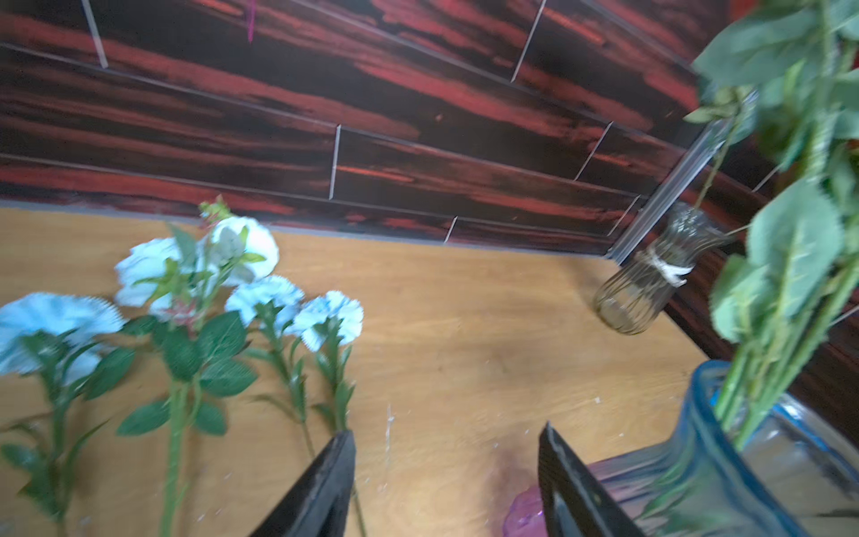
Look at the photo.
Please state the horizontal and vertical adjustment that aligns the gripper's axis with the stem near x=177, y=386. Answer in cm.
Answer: Go 20.5 cm to the left and 9.2 cm down.
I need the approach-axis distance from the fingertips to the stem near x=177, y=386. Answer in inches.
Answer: 4.3 in ahead.
